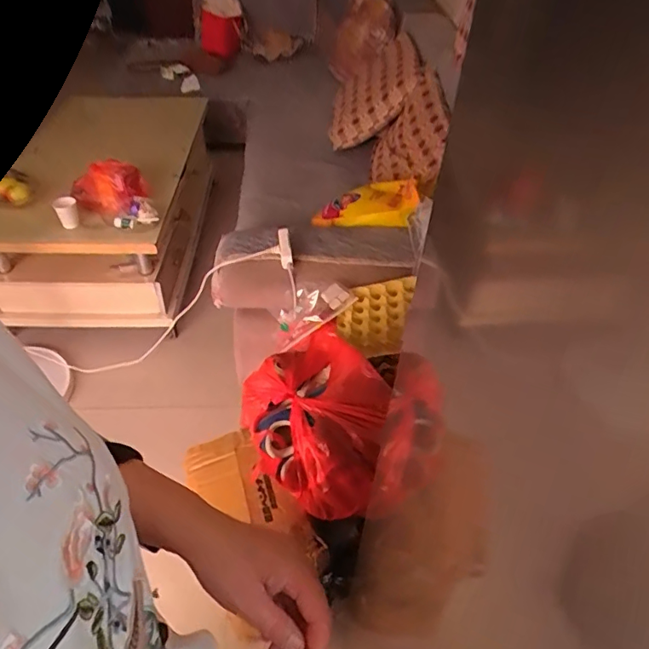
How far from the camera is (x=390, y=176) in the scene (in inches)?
68.59

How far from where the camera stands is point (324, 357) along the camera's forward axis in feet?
3.321

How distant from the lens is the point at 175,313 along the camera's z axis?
1801mm

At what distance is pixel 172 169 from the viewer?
1917 millimetres

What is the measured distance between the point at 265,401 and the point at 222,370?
798 mm

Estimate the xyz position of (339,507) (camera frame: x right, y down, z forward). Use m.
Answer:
(0.027, 0.339, 0.943)

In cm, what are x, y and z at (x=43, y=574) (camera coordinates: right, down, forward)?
(-10.3, 9.1, 18.4)

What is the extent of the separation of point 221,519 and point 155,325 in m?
1.490

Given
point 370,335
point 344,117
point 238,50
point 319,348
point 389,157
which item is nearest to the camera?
point 319,348

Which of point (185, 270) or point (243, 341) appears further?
point (185, 270)

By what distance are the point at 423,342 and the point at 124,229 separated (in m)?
0.984

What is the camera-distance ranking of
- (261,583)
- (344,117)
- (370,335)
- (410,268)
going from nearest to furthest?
(261,583)
(370,335)
(410,268)
(344,117)

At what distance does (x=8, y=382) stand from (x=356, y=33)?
7.785ft

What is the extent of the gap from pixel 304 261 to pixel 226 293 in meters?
0.241

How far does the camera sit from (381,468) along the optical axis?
910 millimetres

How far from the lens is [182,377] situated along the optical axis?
179.2 centimetres

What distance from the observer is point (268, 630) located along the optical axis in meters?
0.352

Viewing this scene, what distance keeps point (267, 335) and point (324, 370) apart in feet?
1.367

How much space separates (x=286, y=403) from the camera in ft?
3.137

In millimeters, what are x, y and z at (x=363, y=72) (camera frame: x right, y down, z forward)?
(156, -1015, 2077)

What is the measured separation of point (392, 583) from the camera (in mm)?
1043

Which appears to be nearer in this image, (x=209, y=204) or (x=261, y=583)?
(x=261, y=583)
